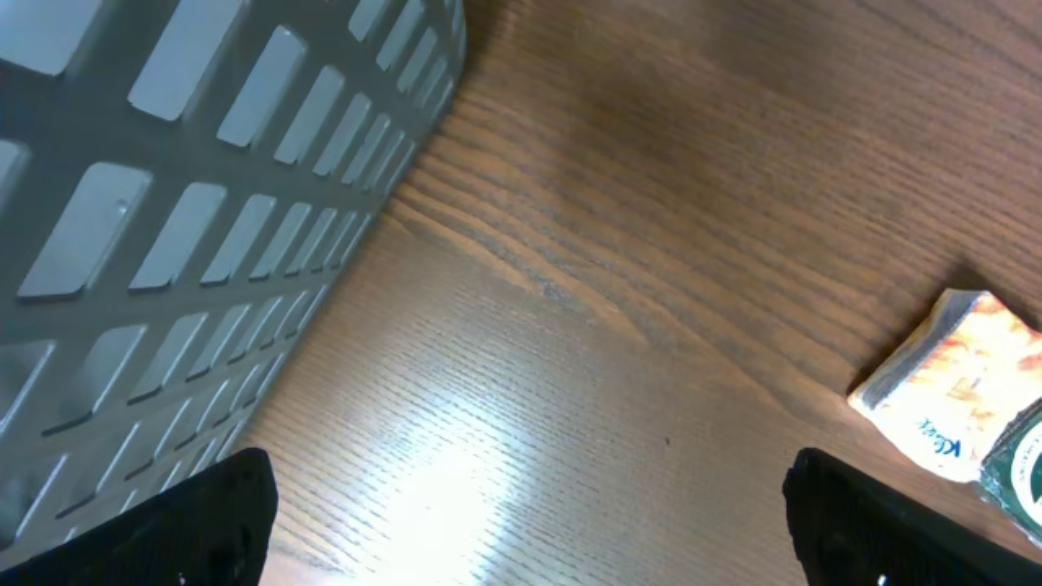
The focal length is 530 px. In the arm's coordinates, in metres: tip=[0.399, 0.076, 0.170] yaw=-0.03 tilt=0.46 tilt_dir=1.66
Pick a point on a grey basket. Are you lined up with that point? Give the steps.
Grey basket: pixel (218, 121)
Where the gripper would land: (542, 359)
Error right in the picture ≈ -0.060 m
Error up in the picture ≈ 0.067 m
Picture right, in the arm's axes = (cos(yaw), sin(yaw)) = (cos(-0.03), sin(-0.03)) = (1.000, -0.030)
Picture up, in the arm's axes = (-sin(yaw), cos(yaw)) = (0.030, 1.000)
Move = error right × picture right + error up × picture up = -0.060 × (1.000, -0.030) + 0.067 × (0.030, 1.000) = (-0.058, 0.069) m
Target = tip + move = (0.399, 0.076) + (-0.058, 0.069) = (0.341, 0.145) m
Distance to move = √((-0.058)² + 0.069²) = 0.090 m
Lined up (within 0.02 m)? 0.090 ≥ 0.02, so no
